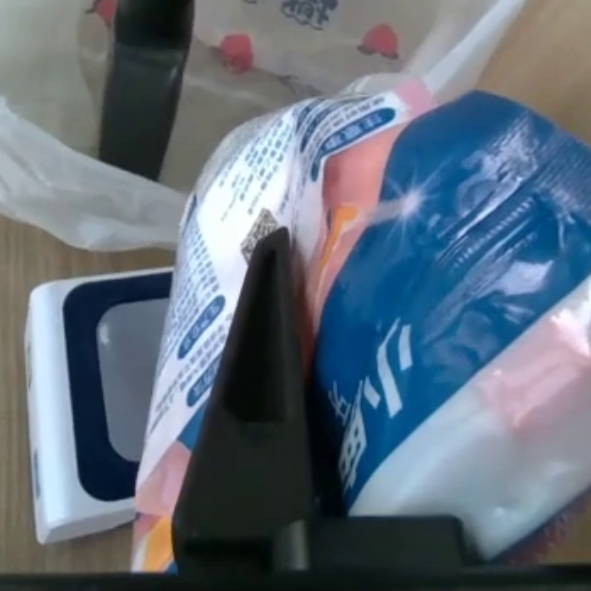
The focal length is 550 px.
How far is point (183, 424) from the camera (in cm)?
12.1
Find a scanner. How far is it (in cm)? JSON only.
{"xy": [104, 403], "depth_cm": 19.8}
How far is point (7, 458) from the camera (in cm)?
22.9
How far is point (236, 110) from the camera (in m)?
0.368
